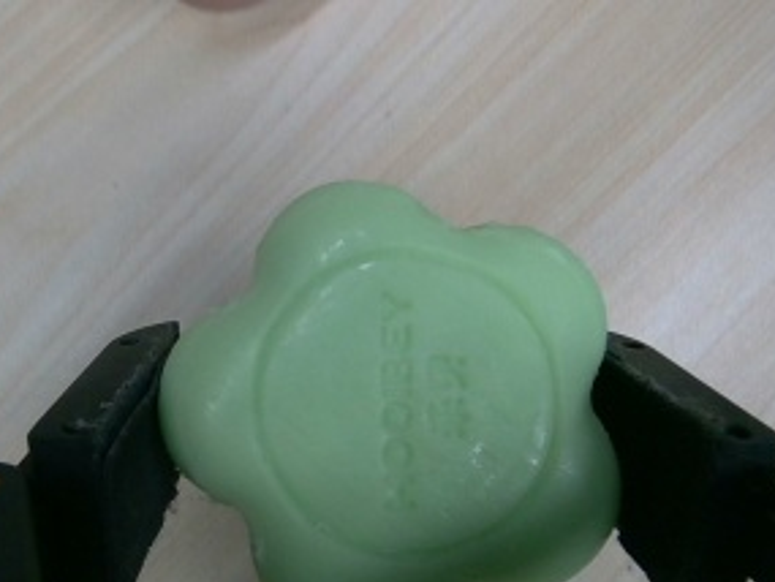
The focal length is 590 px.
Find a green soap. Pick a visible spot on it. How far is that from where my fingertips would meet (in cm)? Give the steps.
Where the fingertips would meet: at (374, 360), depth: about 11.2 cm
Green soap: at (392, 409), depth: about 7.3 cm
Forward = object depth - fingertip depth = 7.3 - 11.2 = -3.9 cm
Right of the fingertips: about -0.2 cm
Down from the fingertips: about 0.4 cm
Total distance = sqrt(forward^2 + right^2 + down^2) = sqrt((-3.9)^2 + (-0.2)^2 + 0.4^2) = 3.9 cm
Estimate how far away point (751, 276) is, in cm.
14.6
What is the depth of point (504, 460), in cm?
7.3
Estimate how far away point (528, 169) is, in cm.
14.8
